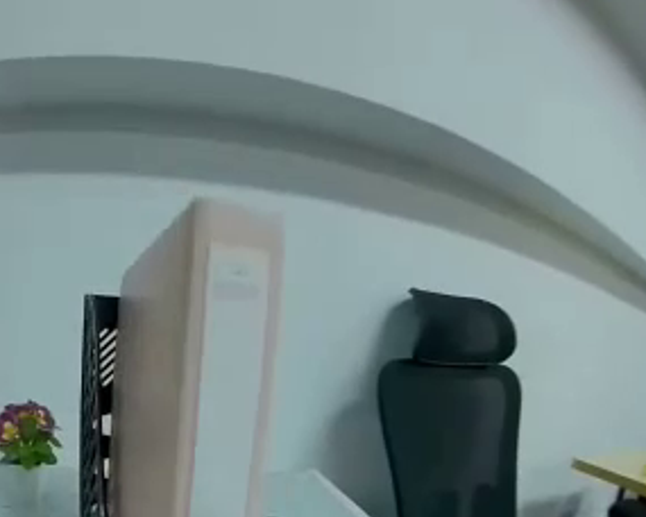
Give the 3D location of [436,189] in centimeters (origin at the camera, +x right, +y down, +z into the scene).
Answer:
(30.1, -18.4, 98.7)

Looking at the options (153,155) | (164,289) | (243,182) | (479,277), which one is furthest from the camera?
(479,277)

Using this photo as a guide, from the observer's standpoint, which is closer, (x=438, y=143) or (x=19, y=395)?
(x=19, y=395)

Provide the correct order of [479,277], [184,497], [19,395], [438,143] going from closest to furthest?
[184,497]
[19,395]
[438,143]
[479,277]

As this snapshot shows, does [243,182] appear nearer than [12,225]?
No

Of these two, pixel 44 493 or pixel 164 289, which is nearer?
pixel 164 289

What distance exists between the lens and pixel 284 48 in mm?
634

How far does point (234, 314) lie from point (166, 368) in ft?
0.124

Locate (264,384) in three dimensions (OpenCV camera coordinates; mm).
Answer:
(-20, 45, 120)

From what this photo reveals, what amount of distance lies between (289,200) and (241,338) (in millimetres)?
662

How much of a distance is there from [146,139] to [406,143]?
0.585 meters

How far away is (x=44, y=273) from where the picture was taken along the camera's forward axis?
484 millimetres

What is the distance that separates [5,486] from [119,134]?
692 millimetres

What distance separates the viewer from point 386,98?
2.381ft

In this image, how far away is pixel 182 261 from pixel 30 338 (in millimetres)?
579

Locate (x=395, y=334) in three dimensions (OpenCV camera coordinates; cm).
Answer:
(17.6, 17.2, 84.5)

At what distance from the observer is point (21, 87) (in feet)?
1.538

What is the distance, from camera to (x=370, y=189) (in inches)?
34.35

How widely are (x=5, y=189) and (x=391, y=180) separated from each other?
85.5cm

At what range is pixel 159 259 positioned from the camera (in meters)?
0.141

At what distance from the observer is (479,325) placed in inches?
34.36

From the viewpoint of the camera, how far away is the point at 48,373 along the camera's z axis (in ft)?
1.472

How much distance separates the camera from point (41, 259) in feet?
1.597
